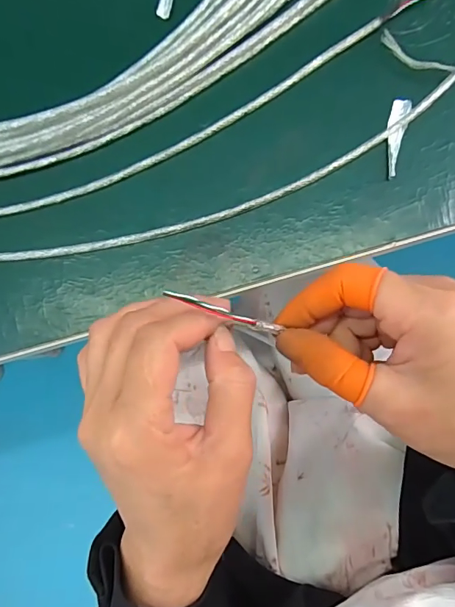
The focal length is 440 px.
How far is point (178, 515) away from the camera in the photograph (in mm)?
174

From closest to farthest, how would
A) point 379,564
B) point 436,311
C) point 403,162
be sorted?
point 436,311 → point 403,162 → point 379,564

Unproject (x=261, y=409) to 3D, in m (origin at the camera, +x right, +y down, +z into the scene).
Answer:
(0.034, 0.107, 0.432)

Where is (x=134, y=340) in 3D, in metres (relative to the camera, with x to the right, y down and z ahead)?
(-0.039, 0.016, 0.185)

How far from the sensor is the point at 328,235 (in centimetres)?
26.5

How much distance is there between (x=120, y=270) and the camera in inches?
10.68

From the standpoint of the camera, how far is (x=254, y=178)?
0.27m

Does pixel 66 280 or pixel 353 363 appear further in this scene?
pixel 66 280

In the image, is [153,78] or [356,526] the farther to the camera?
[356,526]

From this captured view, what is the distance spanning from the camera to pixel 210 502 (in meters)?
0.18

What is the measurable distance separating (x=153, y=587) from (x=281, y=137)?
250 mm

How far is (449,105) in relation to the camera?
26.4 cm

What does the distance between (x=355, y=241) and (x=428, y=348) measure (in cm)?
10.2

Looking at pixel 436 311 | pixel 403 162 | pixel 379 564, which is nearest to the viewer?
pixel 436 311

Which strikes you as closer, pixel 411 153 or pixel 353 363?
pixel 353 363

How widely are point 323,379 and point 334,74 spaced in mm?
185

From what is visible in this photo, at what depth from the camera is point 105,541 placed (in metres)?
0.22

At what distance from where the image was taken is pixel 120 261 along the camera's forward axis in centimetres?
27.2

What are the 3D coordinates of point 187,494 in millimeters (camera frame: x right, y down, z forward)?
(-16, 78, 175)

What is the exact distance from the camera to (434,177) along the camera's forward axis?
0.864ft

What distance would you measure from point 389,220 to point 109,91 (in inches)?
6.91

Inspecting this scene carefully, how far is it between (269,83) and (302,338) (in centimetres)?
16.3

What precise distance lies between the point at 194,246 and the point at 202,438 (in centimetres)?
12.4
